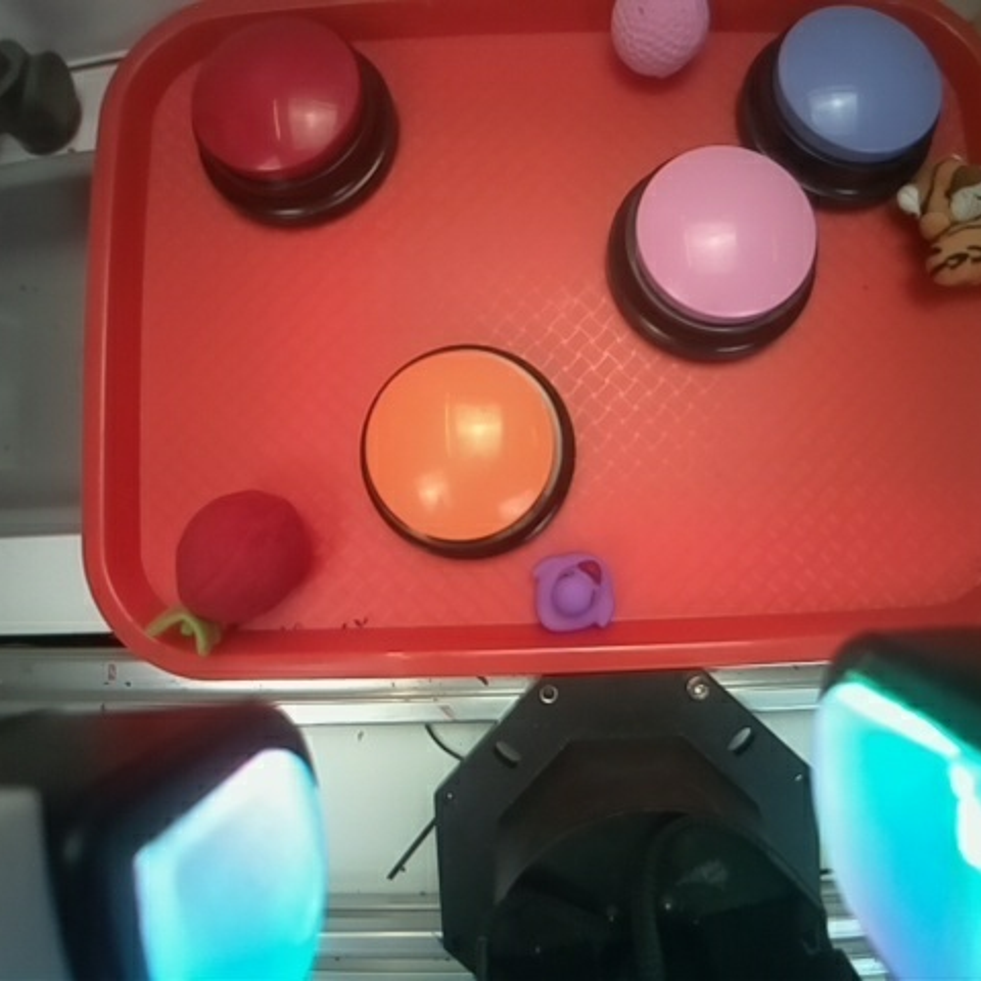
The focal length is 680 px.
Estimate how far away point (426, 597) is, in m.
0.28
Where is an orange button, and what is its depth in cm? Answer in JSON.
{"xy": [464, 448], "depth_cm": 25.4}
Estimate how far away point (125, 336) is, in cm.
28.3
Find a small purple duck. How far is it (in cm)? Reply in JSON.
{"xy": [569, 593], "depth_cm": 26.6}
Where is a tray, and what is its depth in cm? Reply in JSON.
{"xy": [853, 554], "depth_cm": 28.6}
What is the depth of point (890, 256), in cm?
29.5
